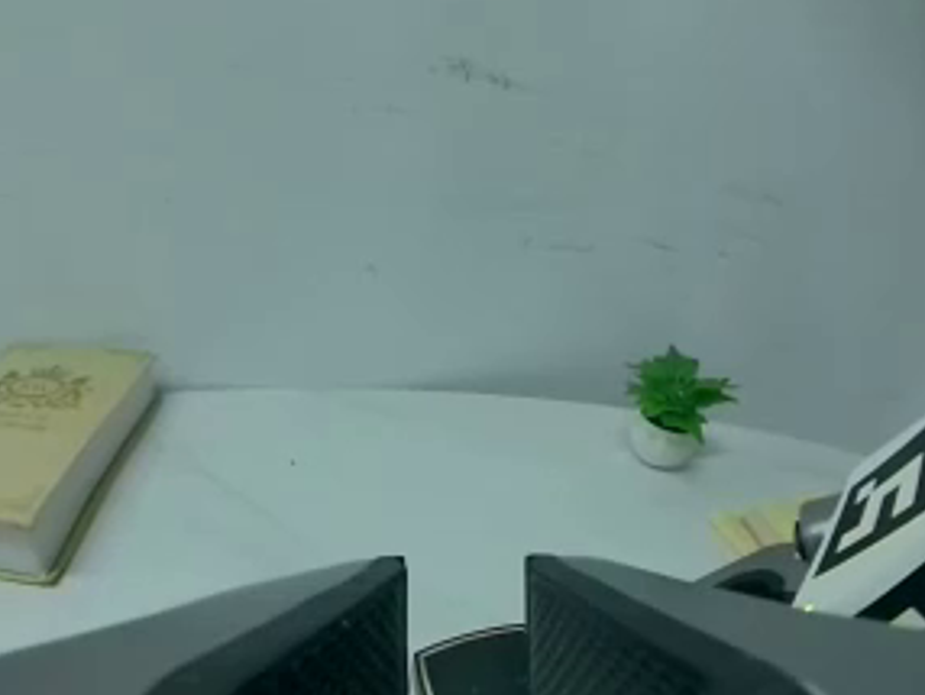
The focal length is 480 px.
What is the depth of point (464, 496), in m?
0.36
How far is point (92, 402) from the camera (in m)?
0.29
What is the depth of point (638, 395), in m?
0.41
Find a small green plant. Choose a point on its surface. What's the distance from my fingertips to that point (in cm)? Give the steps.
Where the fingertips would meet: pixel (509, 551), depth: about 11.0 cm
Small green plant: pixel (667, 386), depth: about 41.6 cm
Ahead = object depth - fingertip depth = 41.6 - 11.0 = 30.6 cm
Right of the fingertips: about 16.3 cm
Down from the fingertips: about -0.1 cm
Distance = sqrt(ahead^2 + right^2 + down^2) = sqrt(30.6^2 + 16.3^2 + (-0.1)^2) = 34.7 cm
